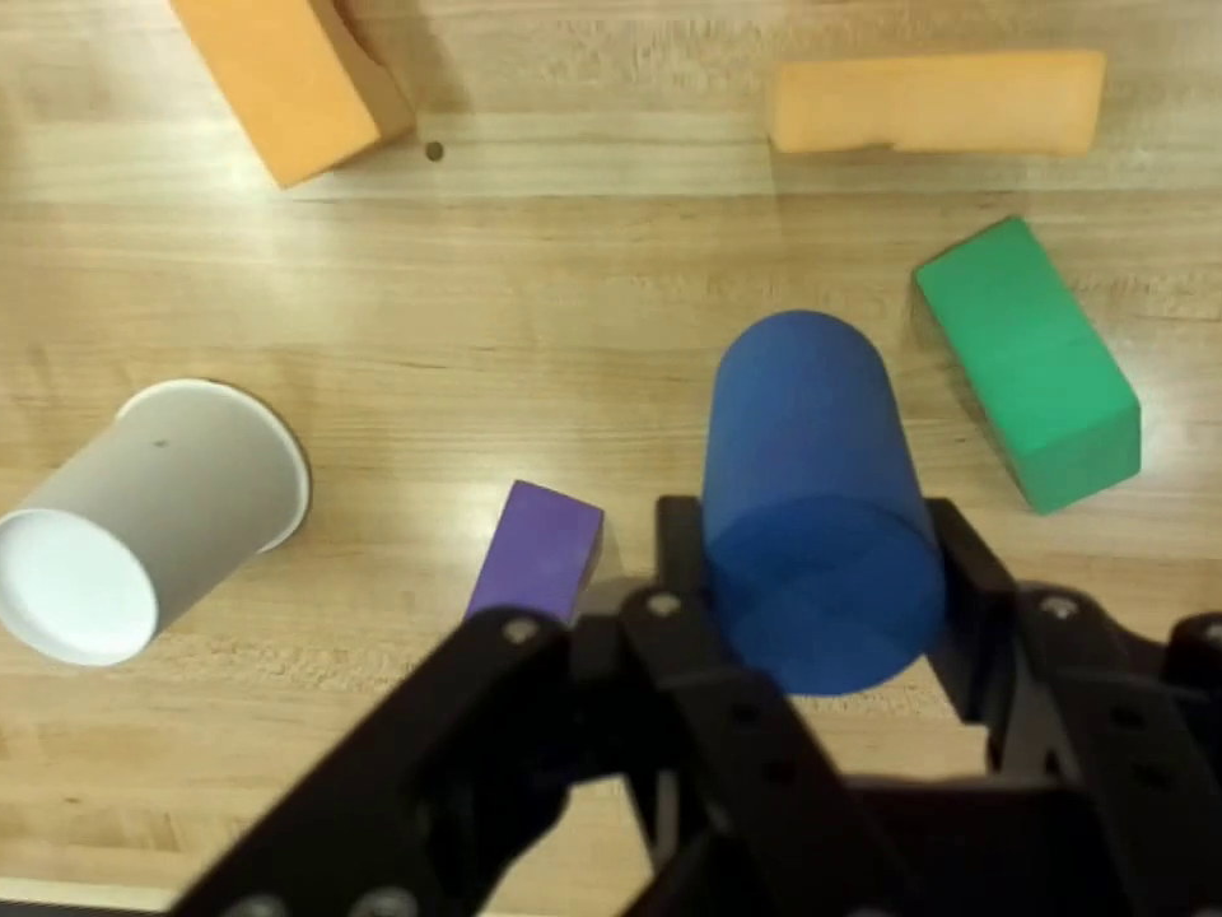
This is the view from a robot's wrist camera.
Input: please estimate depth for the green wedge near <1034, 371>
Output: 11 inches
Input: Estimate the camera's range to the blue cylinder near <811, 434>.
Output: 6 inches
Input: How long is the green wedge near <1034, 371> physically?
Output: 4 inches
